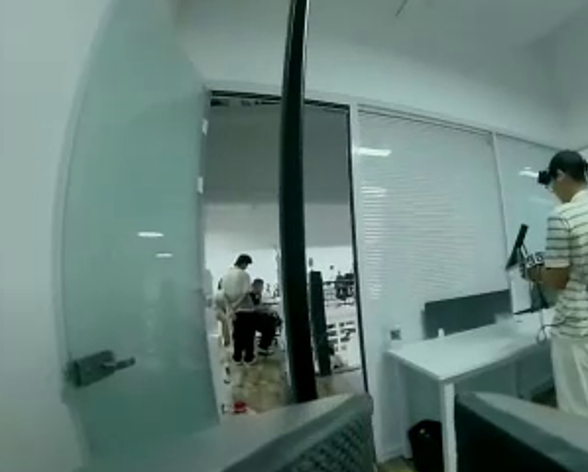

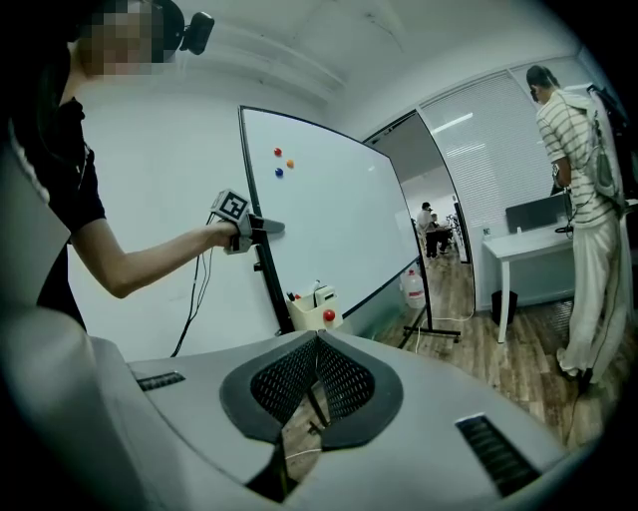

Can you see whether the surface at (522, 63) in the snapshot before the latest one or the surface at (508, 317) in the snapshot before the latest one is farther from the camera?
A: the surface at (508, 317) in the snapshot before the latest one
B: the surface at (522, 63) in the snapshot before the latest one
B
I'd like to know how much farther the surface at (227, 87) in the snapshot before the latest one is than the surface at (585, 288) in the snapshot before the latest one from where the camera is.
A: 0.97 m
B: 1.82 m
A
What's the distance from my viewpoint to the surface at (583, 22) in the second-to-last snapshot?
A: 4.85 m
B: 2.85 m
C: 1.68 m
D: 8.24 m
C
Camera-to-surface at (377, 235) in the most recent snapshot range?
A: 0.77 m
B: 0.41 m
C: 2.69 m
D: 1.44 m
A
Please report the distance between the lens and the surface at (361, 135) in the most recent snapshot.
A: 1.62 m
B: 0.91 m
A
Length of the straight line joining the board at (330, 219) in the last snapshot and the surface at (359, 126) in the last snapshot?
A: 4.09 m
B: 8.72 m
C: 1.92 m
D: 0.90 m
C
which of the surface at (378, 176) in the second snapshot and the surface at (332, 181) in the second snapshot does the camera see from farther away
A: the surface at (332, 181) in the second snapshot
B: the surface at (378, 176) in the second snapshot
B
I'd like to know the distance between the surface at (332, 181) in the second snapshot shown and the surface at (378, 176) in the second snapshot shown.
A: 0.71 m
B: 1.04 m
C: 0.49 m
C
